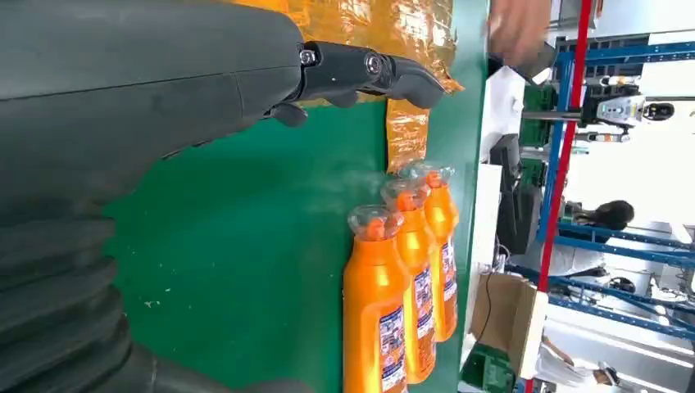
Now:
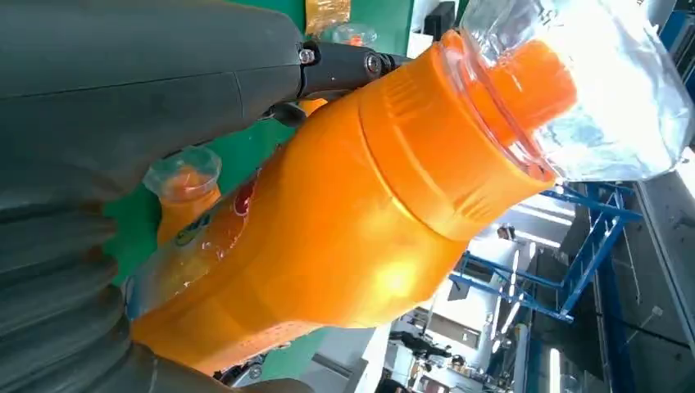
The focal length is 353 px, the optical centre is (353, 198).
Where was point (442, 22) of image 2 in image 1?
[508, 152]
